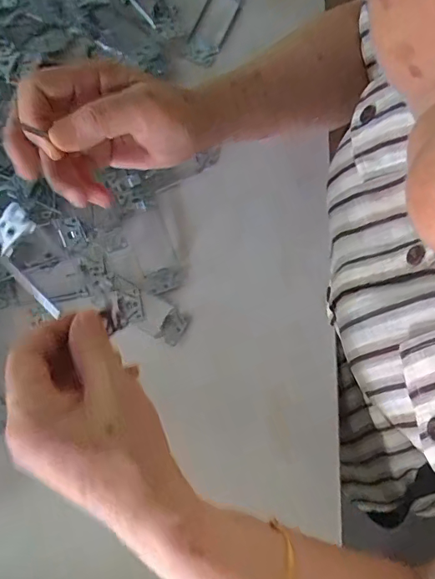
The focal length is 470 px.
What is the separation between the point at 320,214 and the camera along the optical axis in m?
0.444

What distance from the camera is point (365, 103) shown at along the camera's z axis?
1.071ft

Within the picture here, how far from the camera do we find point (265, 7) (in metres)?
0.519

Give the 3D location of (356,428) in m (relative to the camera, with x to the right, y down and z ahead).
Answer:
(0.134, 0.134, 0.446)

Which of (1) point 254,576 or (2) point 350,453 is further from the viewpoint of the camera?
(2) point 350,453

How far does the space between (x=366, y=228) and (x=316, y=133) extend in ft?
0.605

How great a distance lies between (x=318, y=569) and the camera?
0.302m

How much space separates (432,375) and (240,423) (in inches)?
8.61

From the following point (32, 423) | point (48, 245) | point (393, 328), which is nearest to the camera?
point (32, 423)

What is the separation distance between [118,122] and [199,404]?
0.828ft

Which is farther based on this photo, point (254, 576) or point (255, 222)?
point (255, 222)

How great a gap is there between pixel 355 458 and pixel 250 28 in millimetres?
469

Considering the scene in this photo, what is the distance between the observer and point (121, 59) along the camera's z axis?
478 mm

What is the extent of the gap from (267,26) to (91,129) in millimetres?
327

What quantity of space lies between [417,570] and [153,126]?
1.206 feet

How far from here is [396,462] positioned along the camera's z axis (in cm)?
41.5

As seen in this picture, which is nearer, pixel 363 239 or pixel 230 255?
pixel 363 239

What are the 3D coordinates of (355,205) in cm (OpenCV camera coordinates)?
(9.7, -5.9, 32.5)

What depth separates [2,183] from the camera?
1.469 ft

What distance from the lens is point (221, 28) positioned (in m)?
0.496

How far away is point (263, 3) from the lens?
0.516 meters

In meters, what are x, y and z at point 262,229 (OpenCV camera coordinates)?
(0.044, -0.058, 0.454)

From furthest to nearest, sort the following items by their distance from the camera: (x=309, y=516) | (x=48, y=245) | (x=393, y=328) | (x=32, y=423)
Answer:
(x=48, y=245), (x=309, y=516), (x=393, y=328), (x=32, y=423)
